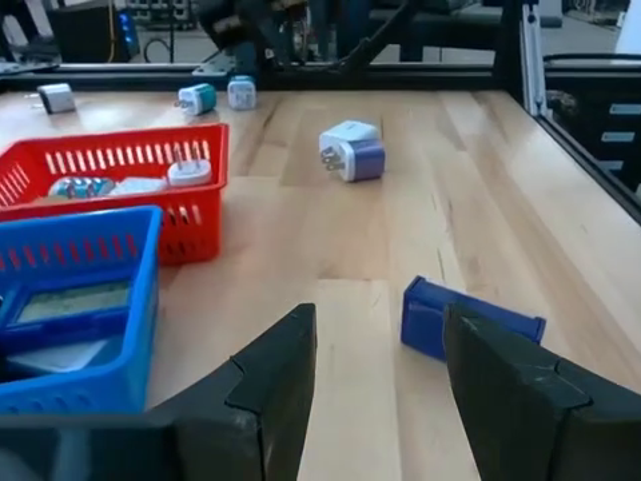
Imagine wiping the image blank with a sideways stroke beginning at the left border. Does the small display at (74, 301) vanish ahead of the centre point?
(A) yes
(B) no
(A)

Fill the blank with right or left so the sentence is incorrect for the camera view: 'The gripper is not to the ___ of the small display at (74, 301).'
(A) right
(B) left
(A)

